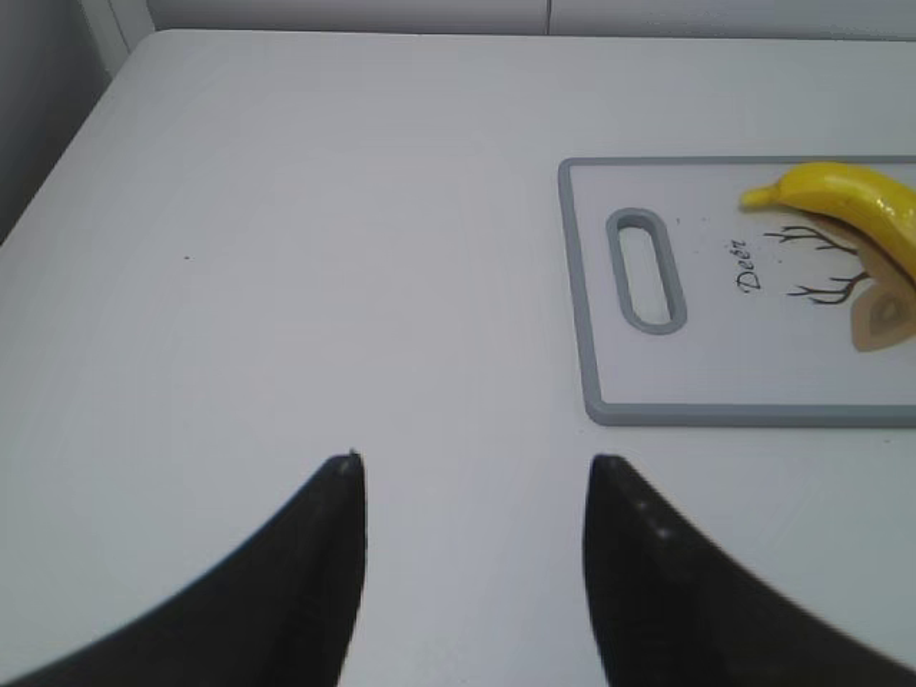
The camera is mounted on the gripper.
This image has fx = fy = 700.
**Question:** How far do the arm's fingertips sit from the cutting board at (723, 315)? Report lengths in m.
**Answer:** Around 0.348 m

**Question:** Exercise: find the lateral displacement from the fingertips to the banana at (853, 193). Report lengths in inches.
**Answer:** 9.8 in to the right

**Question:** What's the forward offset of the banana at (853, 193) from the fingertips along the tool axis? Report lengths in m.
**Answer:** Around 0.356 m

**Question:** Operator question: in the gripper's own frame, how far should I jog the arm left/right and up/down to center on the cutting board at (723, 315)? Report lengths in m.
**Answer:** 0.155 m to the right; 0.074 m down

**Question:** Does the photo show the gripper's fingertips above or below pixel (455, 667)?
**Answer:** Above

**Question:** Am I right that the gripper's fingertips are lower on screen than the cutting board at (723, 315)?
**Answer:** Yes

